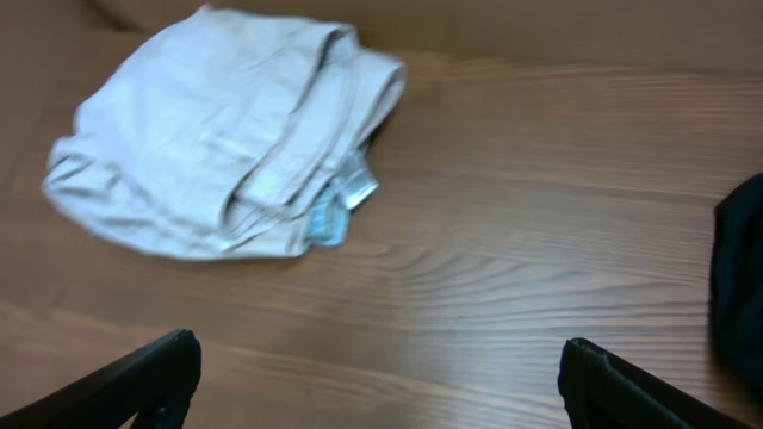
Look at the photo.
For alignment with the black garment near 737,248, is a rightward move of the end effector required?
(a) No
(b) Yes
(b) Yes
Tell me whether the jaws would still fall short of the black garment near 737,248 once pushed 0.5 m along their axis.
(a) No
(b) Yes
(a) No
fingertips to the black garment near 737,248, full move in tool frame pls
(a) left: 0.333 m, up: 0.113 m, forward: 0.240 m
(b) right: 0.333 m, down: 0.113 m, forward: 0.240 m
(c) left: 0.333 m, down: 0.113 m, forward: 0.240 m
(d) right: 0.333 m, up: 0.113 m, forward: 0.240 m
(b) right: 0.333 m, down: 0.113 m, forward: 0.240 m
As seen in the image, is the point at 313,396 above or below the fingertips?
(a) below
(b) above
(a) below
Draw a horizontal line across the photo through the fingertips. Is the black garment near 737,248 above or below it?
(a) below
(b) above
(b) above
